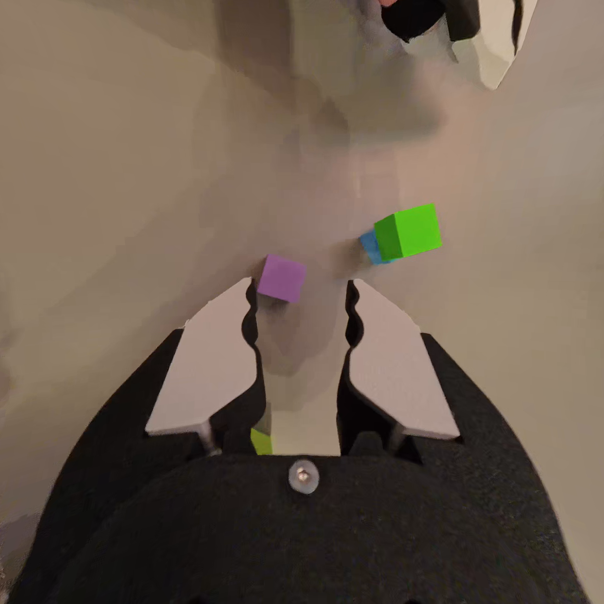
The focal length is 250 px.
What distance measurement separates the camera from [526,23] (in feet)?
0.46

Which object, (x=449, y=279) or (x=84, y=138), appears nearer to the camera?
(x=84, y=138)

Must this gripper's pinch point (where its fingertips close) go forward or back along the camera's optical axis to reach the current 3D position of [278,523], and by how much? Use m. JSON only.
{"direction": "back", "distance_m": 0.100}

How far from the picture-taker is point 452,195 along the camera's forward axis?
0.20m

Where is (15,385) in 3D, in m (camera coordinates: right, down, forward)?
(-0.176, 0.052, 0.156)

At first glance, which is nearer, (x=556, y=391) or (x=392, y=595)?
(x=392, y=595)

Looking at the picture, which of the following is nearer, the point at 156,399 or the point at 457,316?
the point at 156,399

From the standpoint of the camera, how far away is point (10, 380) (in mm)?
155

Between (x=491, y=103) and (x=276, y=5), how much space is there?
6.86 inches

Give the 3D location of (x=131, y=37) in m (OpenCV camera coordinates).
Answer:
(-0.103, -0.160, 0.154)

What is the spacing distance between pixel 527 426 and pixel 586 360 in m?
0.09

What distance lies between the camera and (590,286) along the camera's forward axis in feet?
0.76

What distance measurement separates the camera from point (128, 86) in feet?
0.51

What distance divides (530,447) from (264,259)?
0.29 metres

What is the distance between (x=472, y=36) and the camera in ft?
0.42

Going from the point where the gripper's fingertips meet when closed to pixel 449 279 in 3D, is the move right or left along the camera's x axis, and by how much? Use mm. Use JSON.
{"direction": "right", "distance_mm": 119}

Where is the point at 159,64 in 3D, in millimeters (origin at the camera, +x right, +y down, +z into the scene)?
(-89, -147, 157)

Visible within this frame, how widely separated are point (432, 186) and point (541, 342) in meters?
0.17

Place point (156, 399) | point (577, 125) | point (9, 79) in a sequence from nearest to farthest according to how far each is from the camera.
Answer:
point (156, 399), point (9, 79), point (577, 125)

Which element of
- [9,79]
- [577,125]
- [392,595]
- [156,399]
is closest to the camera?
[392,595]

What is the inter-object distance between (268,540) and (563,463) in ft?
1.12

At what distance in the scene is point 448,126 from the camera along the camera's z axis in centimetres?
19.5

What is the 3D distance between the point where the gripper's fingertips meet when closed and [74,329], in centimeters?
14.8

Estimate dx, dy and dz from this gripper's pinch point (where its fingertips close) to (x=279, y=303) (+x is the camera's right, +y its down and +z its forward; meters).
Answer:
(-0.017, 0.012, 0.039)

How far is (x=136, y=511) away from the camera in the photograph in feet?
0.14

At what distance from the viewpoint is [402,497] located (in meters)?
0.05

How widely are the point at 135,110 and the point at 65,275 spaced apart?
111mm
